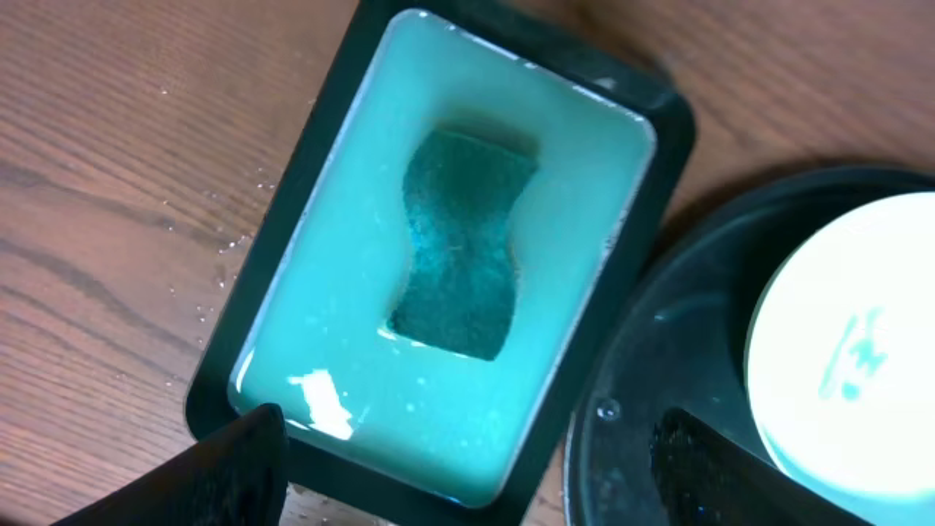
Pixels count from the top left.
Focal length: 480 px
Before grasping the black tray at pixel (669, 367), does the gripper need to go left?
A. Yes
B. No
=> B
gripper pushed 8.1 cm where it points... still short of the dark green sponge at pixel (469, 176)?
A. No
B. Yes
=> B
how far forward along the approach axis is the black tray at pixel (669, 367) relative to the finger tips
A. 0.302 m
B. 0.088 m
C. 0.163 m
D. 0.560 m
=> C
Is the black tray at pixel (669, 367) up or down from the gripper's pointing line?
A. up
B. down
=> B
